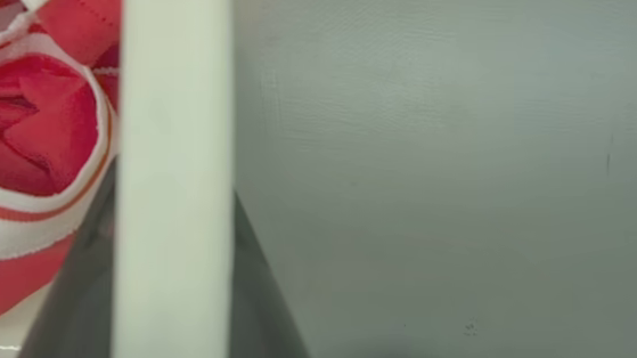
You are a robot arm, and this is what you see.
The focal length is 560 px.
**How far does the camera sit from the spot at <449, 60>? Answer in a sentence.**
The camera sees the spot at <449, 60> at a depth of 324 millimetres.

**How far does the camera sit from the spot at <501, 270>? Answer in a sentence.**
The camera sees the spot at <501, 270> at a depth of 338 millimetres.

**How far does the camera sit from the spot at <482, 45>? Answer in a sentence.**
The camera sees the spot at <482, 45> at a depth of 325 millimetres.

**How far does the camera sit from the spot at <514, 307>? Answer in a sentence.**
The camera sees the spot at <514, 307> at a depth of 341 millimetres.

